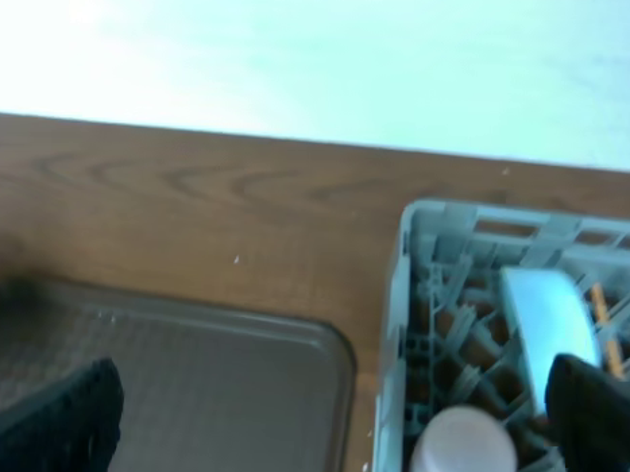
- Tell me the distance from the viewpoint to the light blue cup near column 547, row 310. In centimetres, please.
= 30.5
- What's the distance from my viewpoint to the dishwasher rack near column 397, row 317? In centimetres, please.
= 34.4
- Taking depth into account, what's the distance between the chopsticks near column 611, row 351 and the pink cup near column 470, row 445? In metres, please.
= 0.217
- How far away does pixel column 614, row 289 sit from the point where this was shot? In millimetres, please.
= 443
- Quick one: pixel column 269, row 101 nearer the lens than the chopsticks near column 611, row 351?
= No
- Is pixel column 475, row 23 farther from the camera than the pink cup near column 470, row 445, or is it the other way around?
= pixel column 475, row 23
